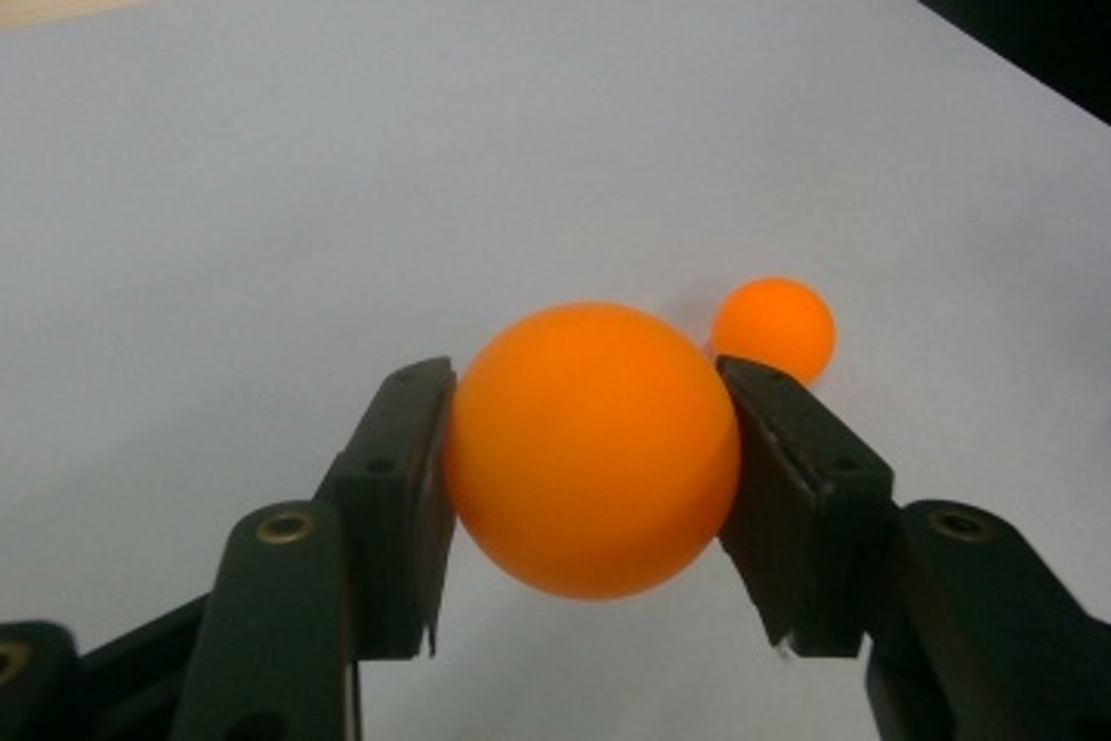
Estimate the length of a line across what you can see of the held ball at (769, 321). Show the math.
Physical span ≈ 3.7 cm
Edge pixels: (725, 305), (835, 345)
Apparent span = √((835 − 725)² + (345 − 305)²) = 117 px
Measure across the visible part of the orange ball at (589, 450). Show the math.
Physical span ≈ 3.6 cm
Edge pixels: (445, 450), (739, 450)
Apparent span = 739 − 445 = 294 px
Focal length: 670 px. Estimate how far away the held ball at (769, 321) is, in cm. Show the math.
Depth = focal length × physical span ÷ apparent span = 670 × 3.7 ÷ 117 = 21.2 cm
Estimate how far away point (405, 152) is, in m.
0.269
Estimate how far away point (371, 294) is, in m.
0.230
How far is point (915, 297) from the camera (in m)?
0.286
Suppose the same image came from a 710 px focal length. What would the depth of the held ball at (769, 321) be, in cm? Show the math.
Depth = focal length × physical span ÷ apparent span = 710 × 3.7 ÷ 117 = 22.5 cm
